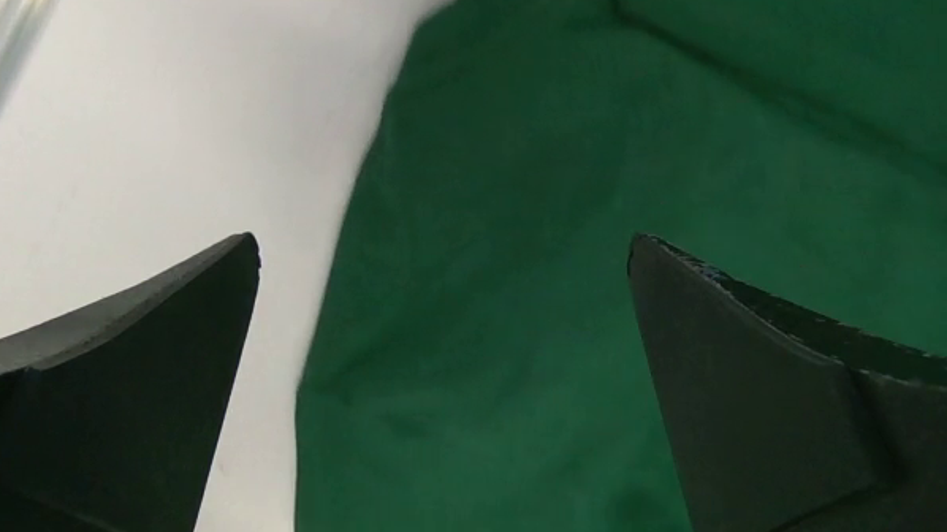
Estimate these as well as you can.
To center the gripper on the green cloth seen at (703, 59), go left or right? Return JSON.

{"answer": "right"}

